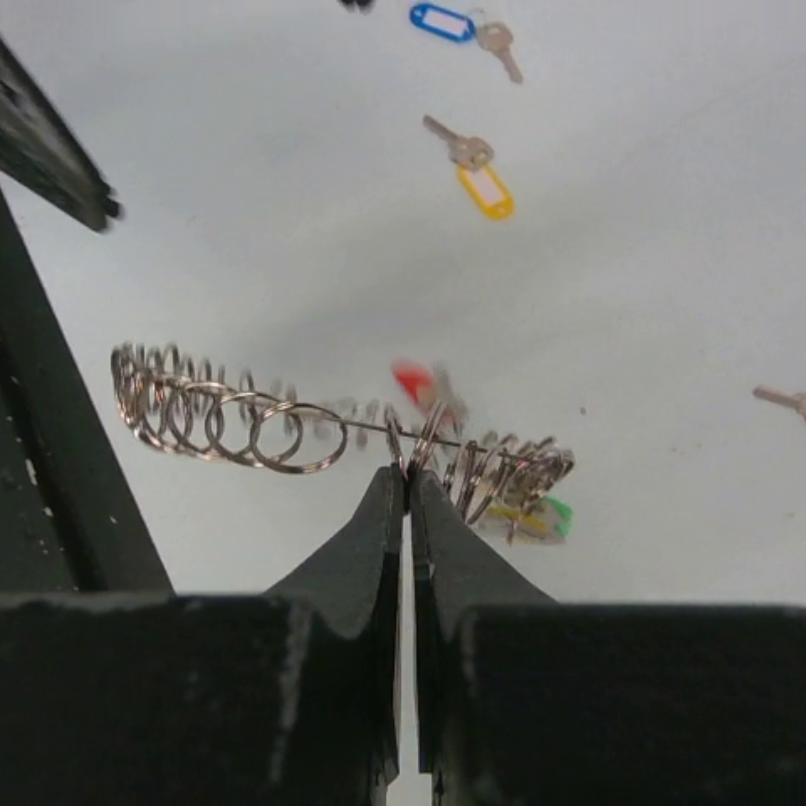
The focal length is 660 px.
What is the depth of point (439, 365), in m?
0.388
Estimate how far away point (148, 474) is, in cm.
36.1
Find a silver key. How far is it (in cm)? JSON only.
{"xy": [494, 34], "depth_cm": 45.9}
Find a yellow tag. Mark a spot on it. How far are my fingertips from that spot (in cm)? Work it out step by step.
Where the fingertips would meet: pixel (408, 481), depth: about 14.9 cm
Yellow tag: pixel (491, 193), depth: about 42.3 cm
Ahead = object depth - fingertip depth = 42.3 - 14.9 = 27.4 cm
Right of the fingertips: about 5.1 cm
Down from the fingertips: about -15.4 cm
Distance = sqrt(ahead^2 + right^2 + down^2) = sqrt(27.4^2 + 5.1^2 + (-15.4)^2) = 31.8 cm
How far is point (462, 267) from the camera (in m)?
0.407
